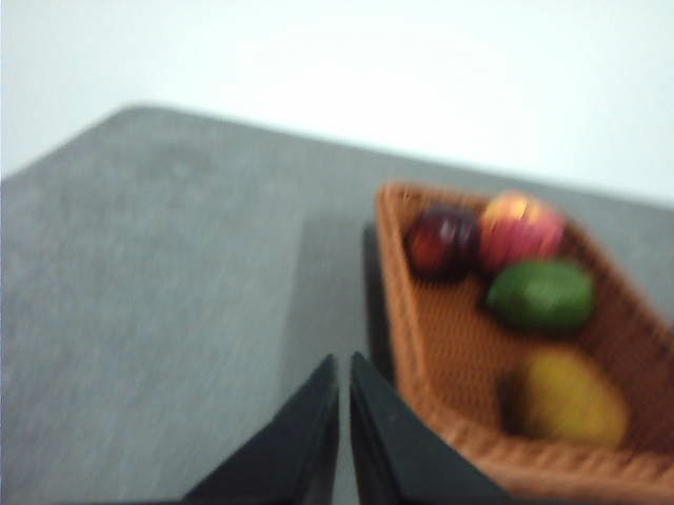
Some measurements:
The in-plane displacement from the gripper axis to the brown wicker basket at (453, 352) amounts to 7.5 centimeters right and 11.1 centimeters down.
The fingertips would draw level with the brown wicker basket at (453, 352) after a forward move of 18.3 centimeters.
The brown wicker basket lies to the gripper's right.
